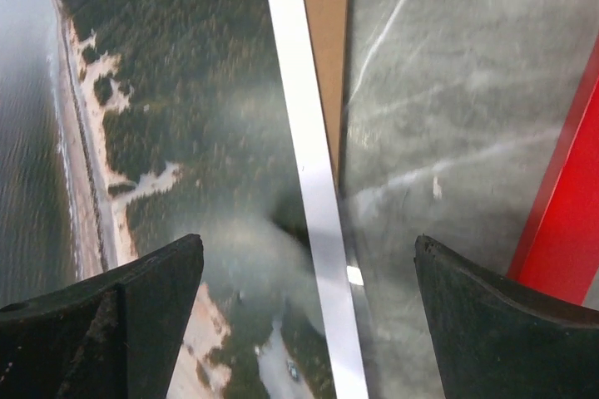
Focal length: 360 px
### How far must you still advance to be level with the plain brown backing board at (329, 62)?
Approx. 5.8 cm.

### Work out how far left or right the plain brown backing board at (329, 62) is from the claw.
Right: 0.8 cm.

